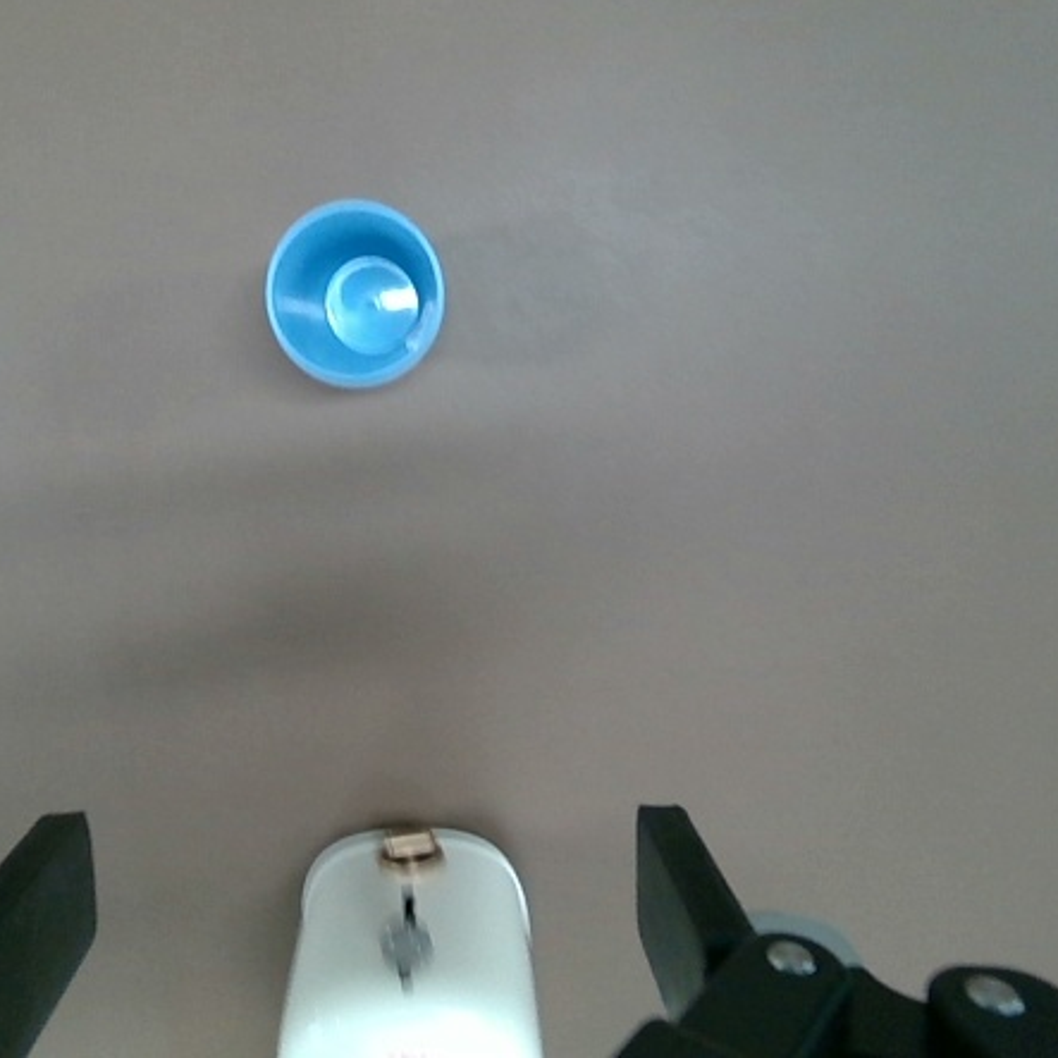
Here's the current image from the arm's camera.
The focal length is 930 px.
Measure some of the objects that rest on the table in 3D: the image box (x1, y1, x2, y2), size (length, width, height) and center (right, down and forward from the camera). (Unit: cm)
1. blue plastic cup: [265, 201, 444, 389]; [8.7, 8.6, 9.0]; [-8.8, -11.9, 47.4] cm

